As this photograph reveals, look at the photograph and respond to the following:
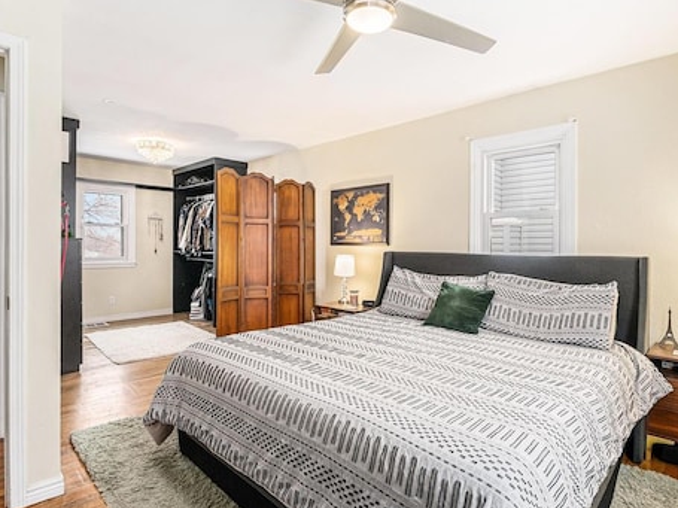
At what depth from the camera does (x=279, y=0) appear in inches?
84.0

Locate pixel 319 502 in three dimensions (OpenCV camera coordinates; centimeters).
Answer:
(-6, 85, 149)

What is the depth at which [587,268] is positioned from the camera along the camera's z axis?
2.86 m

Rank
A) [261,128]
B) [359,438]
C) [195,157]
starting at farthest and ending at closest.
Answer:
1. [195,157]
2. [261,128]
3. [359,438]

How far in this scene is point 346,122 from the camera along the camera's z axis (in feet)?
14.4

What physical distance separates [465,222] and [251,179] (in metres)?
2.55

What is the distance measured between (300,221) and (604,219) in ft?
10.7

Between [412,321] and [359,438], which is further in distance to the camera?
[412,321]

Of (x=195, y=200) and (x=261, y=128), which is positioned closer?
(x=261, y=128)

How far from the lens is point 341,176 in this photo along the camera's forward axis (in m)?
5.02

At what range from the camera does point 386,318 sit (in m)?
3.35

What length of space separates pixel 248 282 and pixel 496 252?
9.14ft

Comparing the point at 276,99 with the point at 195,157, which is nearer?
the point at 276,99

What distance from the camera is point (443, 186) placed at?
12.9ft

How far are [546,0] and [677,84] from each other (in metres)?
1.28

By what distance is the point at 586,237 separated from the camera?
3.06m

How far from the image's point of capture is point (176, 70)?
3064 millimetres

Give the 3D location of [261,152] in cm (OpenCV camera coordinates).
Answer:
(-108, -143, 593)

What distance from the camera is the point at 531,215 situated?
339cm

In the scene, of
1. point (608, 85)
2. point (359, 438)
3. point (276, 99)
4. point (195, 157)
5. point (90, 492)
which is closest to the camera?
point (359, 438)

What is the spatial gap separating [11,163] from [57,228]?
0.35m

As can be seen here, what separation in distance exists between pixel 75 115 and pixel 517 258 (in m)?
4.33

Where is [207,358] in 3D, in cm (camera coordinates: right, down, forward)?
(-67, 54, 225)
